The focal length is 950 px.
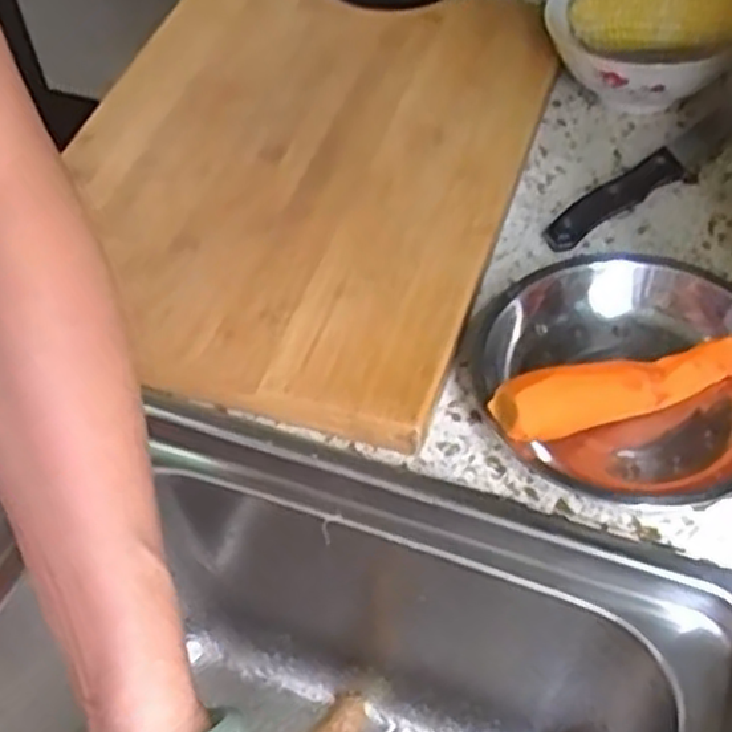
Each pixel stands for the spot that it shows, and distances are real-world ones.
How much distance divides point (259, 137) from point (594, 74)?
0.220 metres

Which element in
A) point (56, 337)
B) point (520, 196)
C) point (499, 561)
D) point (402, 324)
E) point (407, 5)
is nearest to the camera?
point (56, 337)

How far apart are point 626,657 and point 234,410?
24.3cm

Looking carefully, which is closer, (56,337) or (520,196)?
(56,337)

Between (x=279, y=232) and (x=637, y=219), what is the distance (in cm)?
22.7

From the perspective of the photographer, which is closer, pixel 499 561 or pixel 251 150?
pixel 499 561

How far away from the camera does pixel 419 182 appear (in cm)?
60.6

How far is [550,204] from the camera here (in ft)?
2.065

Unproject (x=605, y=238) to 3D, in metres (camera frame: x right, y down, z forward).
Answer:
(0.149, -0.078, 0.607)

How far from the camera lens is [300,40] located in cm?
72.2

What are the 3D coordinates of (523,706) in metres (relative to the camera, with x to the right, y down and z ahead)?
(0.097, 0.211, 0.571)

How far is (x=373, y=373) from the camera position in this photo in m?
0.507

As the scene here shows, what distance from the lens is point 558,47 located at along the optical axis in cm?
67.4

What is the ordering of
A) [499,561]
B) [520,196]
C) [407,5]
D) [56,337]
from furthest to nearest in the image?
[407,5]
[520,196]
[499,561]
[56,337]

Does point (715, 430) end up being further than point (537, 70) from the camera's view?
No

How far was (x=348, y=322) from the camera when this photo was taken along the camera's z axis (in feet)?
1.742

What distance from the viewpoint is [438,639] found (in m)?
0.566

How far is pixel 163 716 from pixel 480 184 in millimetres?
401

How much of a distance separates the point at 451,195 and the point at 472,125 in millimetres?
59

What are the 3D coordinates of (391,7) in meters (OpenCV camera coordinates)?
(0.018, -0.262, 0.735)

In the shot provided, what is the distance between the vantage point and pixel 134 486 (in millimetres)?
334

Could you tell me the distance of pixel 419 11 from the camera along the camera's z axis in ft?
2.376

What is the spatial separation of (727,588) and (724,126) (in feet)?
1.175
